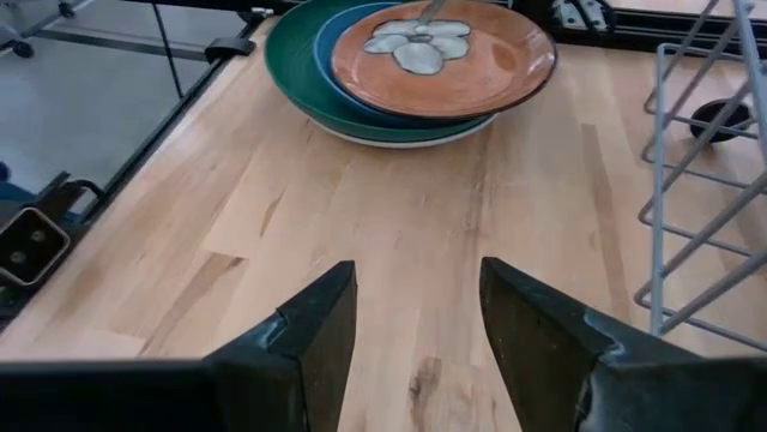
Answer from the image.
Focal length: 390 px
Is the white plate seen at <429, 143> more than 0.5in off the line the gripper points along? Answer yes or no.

Yes.

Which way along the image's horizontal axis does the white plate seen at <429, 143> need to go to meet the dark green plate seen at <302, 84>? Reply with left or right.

Left.

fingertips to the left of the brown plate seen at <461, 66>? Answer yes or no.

Yes.

